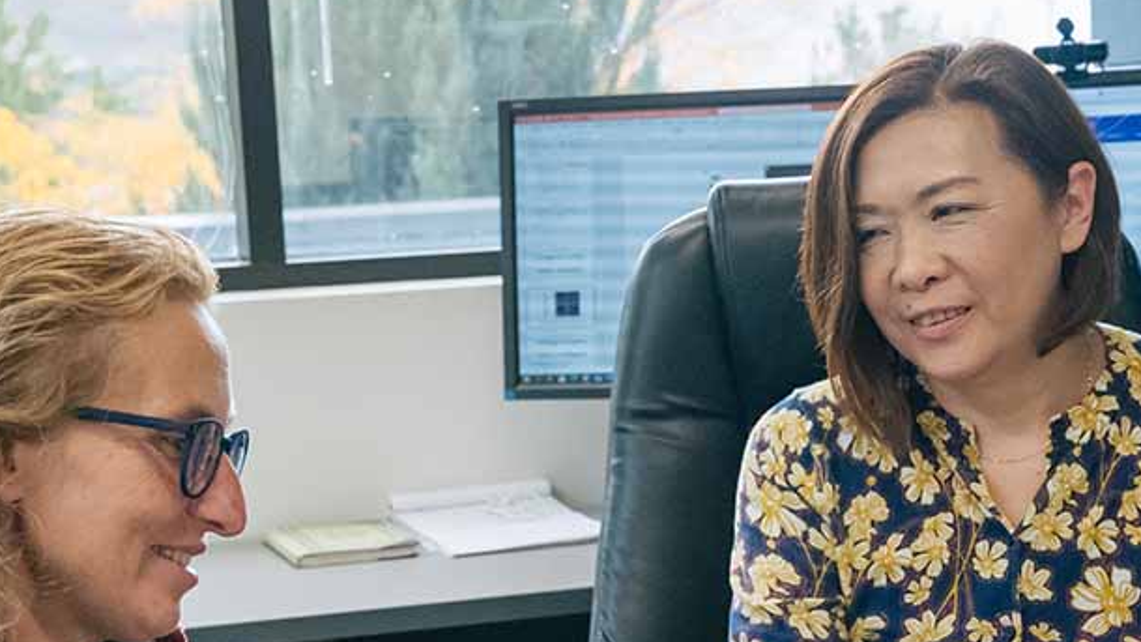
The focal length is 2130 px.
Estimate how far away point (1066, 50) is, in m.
2.498
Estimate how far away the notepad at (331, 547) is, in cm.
251.2
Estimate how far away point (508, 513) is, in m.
2.627
